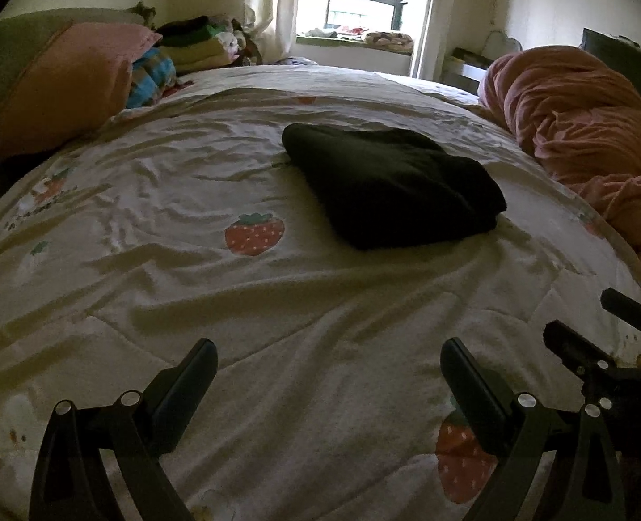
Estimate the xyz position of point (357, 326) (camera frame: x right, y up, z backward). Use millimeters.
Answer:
(24, -43, -174)

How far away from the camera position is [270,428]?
122 millimetres

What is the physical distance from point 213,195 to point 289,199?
92mm

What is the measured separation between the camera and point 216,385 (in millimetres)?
138

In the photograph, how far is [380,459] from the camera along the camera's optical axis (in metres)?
0.111

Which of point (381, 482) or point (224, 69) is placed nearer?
point (381, 482)

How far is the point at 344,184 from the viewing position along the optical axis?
228mm

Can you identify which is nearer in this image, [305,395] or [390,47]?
[305,395]

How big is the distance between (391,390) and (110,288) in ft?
0.749

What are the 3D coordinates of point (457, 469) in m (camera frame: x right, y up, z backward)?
(0.072, -0.111, -0.101)

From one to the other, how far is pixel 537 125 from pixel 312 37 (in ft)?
8.334

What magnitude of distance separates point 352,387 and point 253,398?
2.20 inches

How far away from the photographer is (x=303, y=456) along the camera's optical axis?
0.111 meters

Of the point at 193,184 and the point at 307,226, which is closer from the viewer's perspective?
the point at 307,226

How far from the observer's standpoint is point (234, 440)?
114mm

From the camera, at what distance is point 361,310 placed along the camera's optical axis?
183 millimetres

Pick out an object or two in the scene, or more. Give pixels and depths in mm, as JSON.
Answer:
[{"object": "wrinkled strawberry-print quilt", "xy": [283, 321], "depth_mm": 175}]

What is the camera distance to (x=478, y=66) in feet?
6.714
